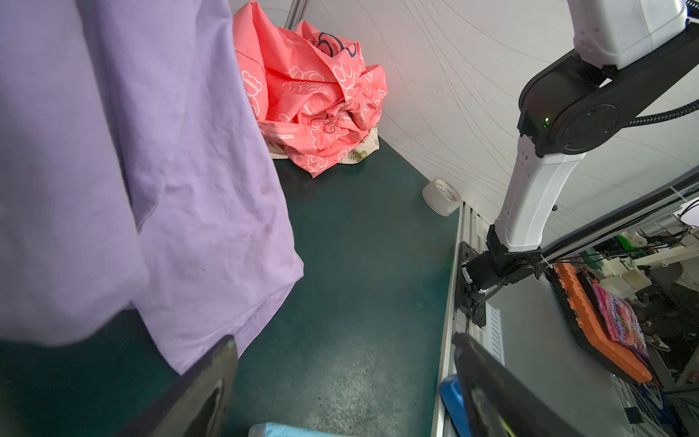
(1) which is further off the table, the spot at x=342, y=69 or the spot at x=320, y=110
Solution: The spot at x=342, y=69
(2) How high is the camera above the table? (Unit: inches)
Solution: 11.6 in
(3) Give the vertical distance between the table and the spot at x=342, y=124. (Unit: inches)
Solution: 3.6 in
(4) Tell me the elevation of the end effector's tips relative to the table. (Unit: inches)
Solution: 8.1 in
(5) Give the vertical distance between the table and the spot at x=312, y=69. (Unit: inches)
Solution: 5.5 in
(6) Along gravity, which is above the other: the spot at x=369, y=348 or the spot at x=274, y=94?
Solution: The spot at x=274, y=94
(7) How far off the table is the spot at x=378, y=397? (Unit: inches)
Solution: 0.0 in
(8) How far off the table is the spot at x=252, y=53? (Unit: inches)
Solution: 5.1 in
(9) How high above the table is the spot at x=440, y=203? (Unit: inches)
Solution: 1.1 in
